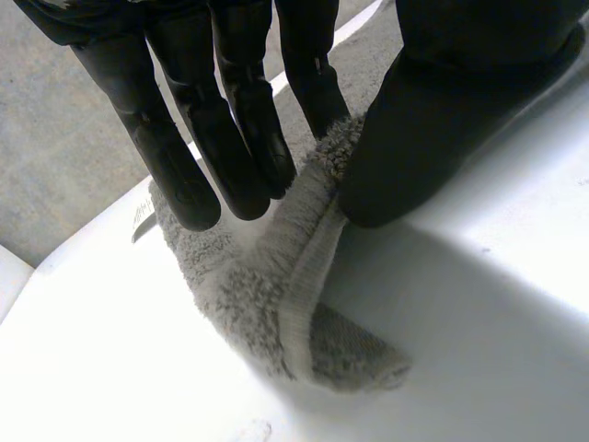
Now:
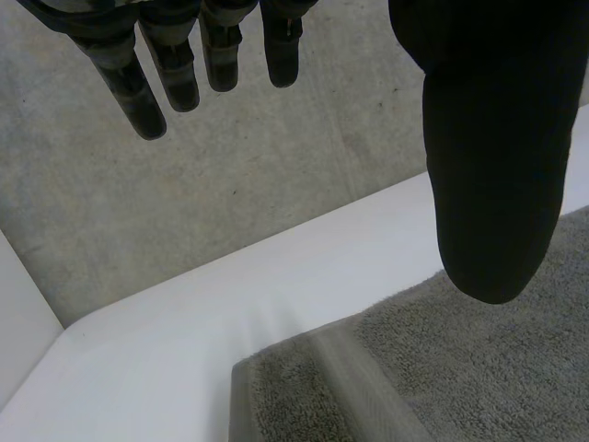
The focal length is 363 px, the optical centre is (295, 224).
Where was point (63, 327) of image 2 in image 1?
[33, 267]
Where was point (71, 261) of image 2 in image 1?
[13, 202]
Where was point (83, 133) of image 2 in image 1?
out of view
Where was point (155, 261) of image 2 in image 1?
[102, 181]
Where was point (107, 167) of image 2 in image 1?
[4, 89]
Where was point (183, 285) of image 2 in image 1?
[135, 195]
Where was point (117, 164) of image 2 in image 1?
[14, 83]
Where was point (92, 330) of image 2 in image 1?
[59, 259]
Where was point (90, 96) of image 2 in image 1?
out of view
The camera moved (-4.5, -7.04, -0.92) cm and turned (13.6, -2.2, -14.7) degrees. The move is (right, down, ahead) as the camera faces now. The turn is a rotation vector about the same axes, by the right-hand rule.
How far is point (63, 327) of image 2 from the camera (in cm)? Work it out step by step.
In image 1: (33, 267)
Lens distortion: small
Without the rotation = (33, 267) rotated by (-13.6, 2.2, 14.7) degrees = (32, 286)
Parallax in y = 286 - 327 = -41 px
Pixels from centre = 286 - 224 = 62 px
Depth = (focal length * move down - pixels from centre * move ahead) / parallax = (363 * (-7.04) - 62 * (-0.92)) / (-41) = (-2555.52 - (-57.04)) / (-41) = -2498.48 / (-41) = 60.9 cm
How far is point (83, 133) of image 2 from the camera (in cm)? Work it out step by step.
In image 1: out of view, so can't triangulate
Depth ≈ 56.4 cm
